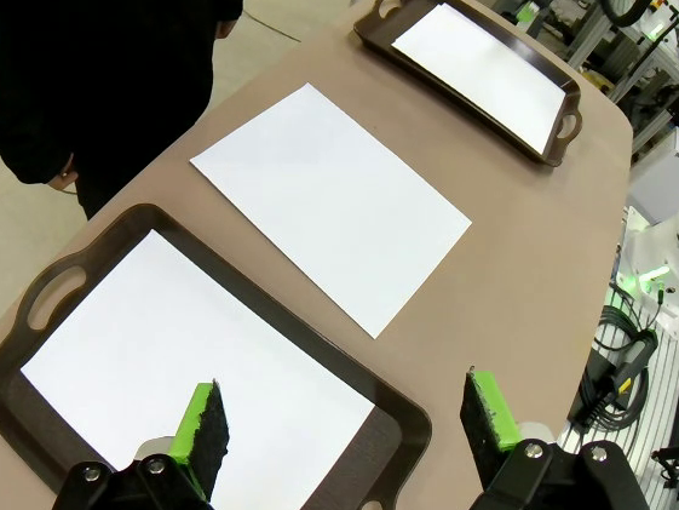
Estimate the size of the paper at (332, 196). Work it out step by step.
True span ≈ 28.9 cm
Edge pixels: (251, 121), (423, 281)
Span in the image = √((423 − 251)² + (281 − 121)²) = 235 px
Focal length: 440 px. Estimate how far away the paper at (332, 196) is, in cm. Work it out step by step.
Depth = focal length × true span ÷ span in the image = 440 × 28.9 ÷ 235 = 54.1 cm
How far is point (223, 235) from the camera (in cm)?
46.4
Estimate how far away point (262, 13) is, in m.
1.91
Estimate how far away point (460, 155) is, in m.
0.59
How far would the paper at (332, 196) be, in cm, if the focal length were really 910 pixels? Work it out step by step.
Depth = focal length × true span ÷ span in the image = 910 × 28.9 ÷ 235 = 111.9 cm
